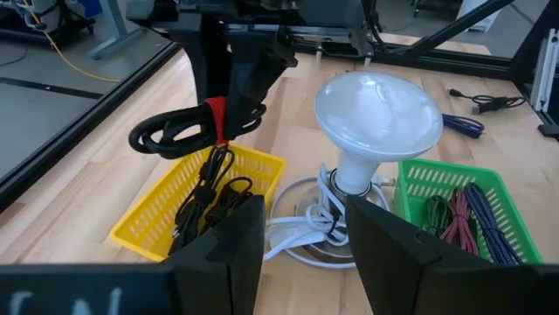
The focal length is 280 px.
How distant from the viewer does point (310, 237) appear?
0.898 ft

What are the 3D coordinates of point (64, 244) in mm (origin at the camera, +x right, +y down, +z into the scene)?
(-230, 89, 296)

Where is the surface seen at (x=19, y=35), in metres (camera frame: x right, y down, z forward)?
(-2.291, -1.088, 2.452)

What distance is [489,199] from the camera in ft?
1.04

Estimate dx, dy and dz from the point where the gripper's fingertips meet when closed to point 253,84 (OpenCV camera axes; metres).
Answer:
(-0.030, -0.073, 0.093)

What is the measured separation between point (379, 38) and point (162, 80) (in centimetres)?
49.0

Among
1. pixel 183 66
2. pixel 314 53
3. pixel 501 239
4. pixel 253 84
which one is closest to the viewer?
pixel 253 84

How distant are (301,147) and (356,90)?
21.3 cm

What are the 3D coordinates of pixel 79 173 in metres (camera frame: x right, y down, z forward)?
(-0.262, 0.017, 0.364)

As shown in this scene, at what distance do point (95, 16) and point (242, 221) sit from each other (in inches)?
140.24

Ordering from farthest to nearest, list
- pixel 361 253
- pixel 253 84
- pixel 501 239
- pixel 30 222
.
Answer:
1. pixel 30 222
2. pixel 501 239
3. pixel 253 84
4. pixel 361 253

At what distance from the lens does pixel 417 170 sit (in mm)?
337

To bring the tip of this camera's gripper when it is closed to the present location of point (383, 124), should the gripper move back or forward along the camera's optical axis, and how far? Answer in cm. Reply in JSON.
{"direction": "forward", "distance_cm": 8.5}

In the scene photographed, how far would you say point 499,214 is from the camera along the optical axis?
29.7cm

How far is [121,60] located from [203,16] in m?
2.65

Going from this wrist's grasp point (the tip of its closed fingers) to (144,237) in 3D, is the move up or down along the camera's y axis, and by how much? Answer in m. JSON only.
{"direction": "down", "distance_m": 0.057}

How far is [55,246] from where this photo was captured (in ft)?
0.96

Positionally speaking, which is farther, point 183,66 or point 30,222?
point 183,66

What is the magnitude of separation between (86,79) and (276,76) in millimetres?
2524

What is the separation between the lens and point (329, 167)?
394mm

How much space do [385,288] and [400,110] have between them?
155 mm

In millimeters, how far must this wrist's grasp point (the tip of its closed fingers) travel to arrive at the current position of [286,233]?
177

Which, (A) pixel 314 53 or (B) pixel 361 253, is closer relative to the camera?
(B) pixel 361 253

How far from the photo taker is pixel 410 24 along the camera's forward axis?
3.00 metres

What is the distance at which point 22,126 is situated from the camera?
1741 mm

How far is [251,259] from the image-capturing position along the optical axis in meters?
0.08

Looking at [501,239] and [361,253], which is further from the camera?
[501,239]
